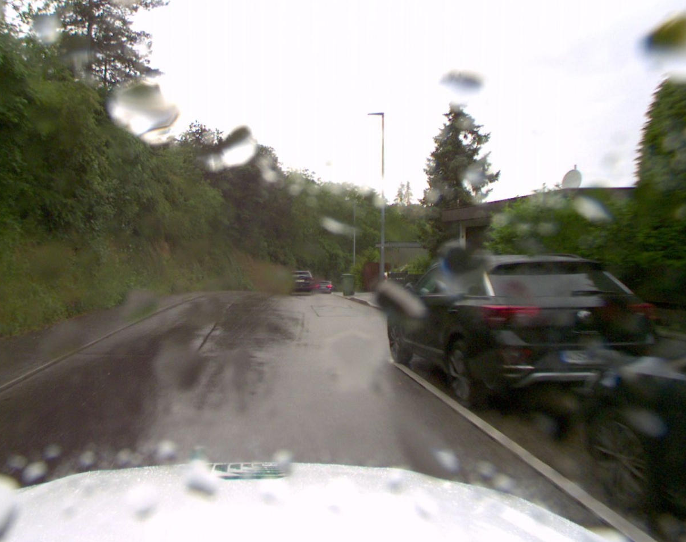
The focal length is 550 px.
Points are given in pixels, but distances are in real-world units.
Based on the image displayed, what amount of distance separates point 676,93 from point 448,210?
12.8 m

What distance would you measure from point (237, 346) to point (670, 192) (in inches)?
257

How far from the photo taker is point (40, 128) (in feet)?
37.5

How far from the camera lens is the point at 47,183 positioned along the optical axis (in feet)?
40.0

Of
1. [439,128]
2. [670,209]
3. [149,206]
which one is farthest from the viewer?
[149,206]

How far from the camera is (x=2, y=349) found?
790 centimetres

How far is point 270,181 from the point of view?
56.7 metres

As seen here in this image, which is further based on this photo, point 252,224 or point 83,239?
point 252,224

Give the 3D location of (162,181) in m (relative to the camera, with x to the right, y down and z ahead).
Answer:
(-11.66, -5.60, 33.30)

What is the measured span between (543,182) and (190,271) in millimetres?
22232

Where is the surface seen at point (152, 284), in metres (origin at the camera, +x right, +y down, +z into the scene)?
(-8.40, 0.59, 22.73)

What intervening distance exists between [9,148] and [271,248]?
2178 inches

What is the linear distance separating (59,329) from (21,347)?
2261mm

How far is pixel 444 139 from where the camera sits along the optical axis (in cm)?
2275

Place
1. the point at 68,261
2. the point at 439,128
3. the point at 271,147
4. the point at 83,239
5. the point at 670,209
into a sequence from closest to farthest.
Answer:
1. the point at 670,209
2. the point at 68,261
3. the point at 83,239
4. the point at 439,128
5. the point at 271,147

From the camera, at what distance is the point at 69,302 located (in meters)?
13.0

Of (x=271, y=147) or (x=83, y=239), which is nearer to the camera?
(x=83, y=239)

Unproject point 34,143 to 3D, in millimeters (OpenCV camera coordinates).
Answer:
(-7462, -3022, 11993)

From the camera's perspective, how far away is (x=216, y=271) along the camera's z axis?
4297 cm

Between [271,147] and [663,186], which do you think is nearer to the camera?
[663,186]

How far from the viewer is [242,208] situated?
5575 cm

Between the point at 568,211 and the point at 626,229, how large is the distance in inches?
65.6

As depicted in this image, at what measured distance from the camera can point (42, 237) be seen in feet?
42.6
